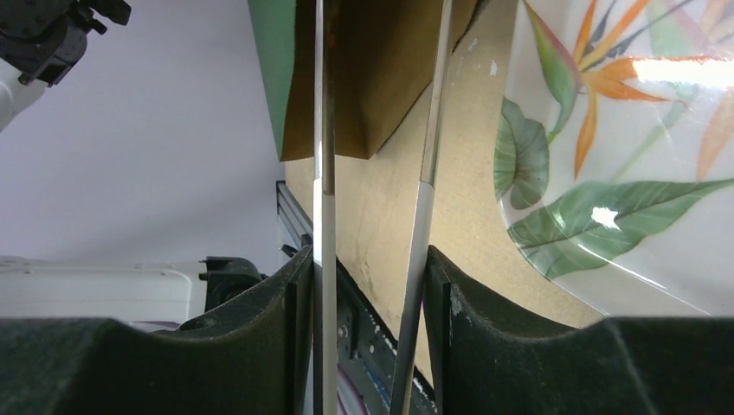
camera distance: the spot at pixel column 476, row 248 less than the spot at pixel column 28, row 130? yep
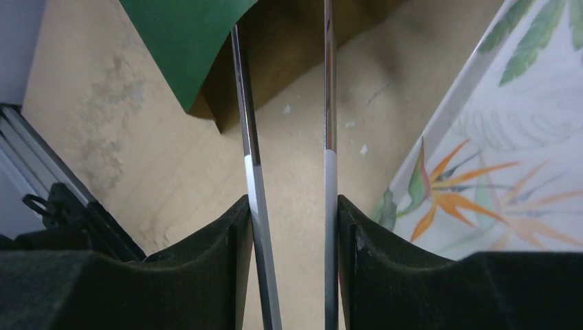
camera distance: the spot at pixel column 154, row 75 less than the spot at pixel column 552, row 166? nope
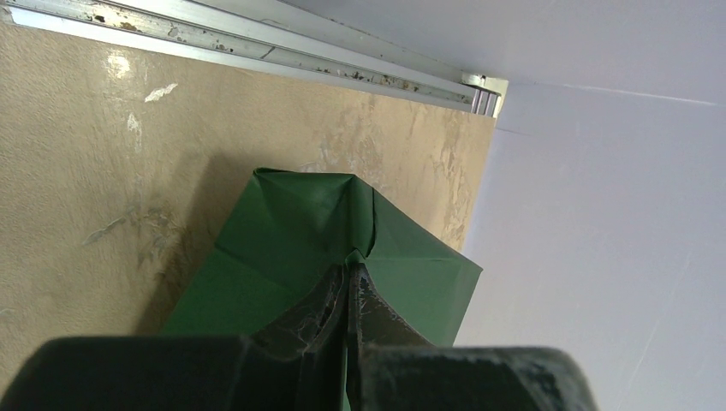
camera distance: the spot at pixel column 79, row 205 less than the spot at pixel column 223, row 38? yep
